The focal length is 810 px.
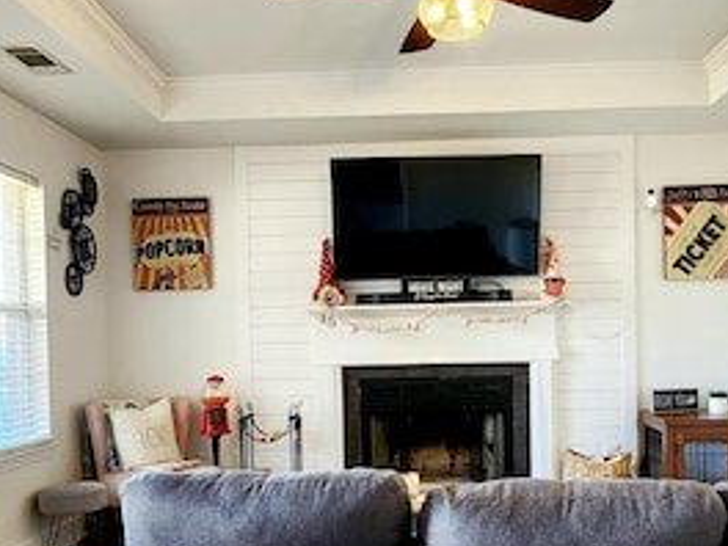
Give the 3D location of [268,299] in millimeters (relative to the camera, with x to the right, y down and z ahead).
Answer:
(-596, 191, 5210)

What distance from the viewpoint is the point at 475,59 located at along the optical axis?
172 inches

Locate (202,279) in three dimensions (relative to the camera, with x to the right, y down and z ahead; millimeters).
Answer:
(-1020, 70, 5264)

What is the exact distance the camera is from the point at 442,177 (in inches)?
196

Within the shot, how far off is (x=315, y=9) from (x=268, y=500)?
260 centimetres

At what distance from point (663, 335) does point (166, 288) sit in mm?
3158

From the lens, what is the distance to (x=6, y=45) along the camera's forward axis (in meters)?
3.54

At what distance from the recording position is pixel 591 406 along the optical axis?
16.3 feet

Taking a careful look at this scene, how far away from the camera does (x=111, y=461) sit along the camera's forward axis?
4.58 meters

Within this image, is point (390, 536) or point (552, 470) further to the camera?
point (552, 470)

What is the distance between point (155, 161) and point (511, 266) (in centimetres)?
236

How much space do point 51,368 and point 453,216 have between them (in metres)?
2.46

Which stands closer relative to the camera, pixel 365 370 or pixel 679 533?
pixel 679 533

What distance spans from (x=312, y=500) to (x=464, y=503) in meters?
0.31

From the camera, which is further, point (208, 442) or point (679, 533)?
point (208, 442)

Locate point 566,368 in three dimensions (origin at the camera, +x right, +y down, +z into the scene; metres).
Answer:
(1.27, 0.61, 5.01)

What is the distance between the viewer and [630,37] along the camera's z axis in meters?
4.09

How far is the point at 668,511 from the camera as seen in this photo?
1.54 m

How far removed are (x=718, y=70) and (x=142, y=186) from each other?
11.4 feet

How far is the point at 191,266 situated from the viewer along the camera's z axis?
528 cm

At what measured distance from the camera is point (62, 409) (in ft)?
14.9
